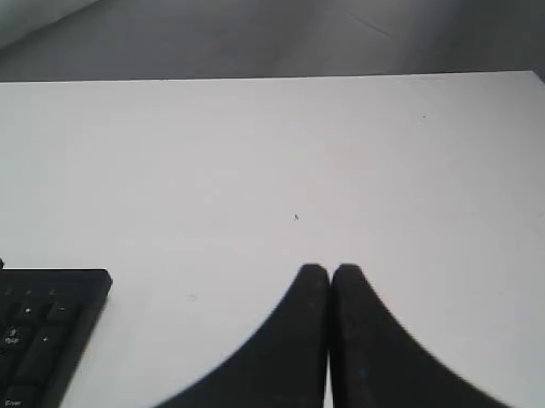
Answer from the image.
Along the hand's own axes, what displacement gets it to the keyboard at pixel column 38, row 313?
16.3 cm left, then 10.4 cm down, then 16.2 cm forward
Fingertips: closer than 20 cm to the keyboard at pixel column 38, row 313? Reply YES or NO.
NO
